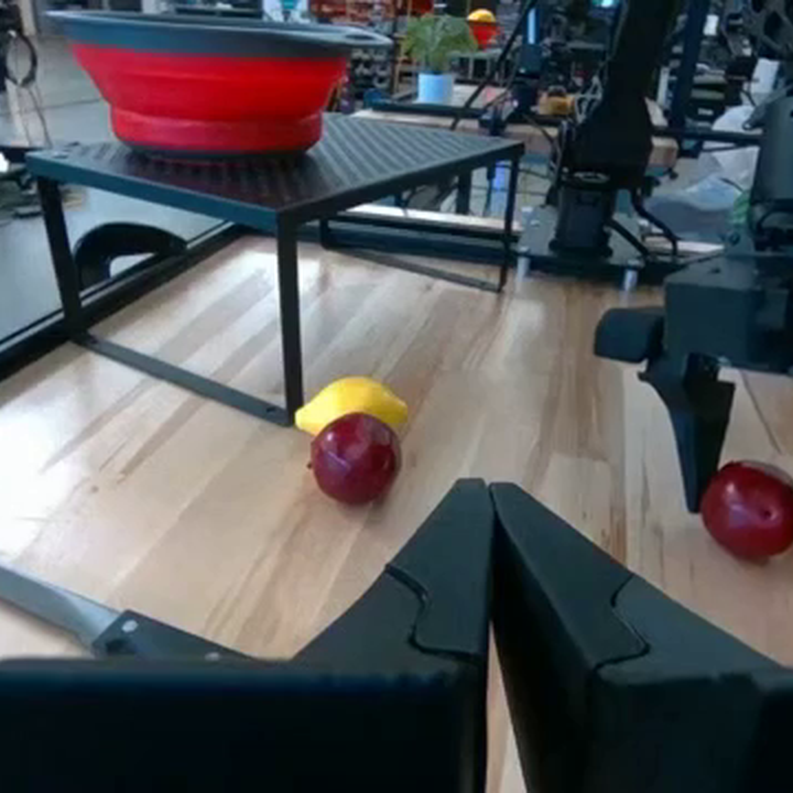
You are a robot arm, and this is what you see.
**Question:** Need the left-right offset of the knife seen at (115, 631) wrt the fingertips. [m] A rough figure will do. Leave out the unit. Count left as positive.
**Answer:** 0.13

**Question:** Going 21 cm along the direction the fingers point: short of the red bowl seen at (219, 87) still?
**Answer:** Yep

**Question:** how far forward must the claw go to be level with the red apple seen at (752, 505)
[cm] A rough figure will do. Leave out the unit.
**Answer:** 21

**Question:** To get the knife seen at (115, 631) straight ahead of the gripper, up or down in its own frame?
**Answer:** down

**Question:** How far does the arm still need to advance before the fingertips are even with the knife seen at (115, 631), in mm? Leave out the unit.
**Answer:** 139

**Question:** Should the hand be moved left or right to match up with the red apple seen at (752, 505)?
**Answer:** right

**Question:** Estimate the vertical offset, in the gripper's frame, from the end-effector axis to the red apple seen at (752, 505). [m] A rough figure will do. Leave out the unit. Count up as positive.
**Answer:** -0.11

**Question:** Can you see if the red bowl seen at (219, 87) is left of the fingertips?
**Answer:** Yep

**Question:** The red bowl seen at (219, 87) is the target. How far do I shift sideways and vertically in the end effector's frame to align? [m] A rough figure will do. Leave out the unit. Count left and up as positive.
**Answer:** [0.13, 0.09]

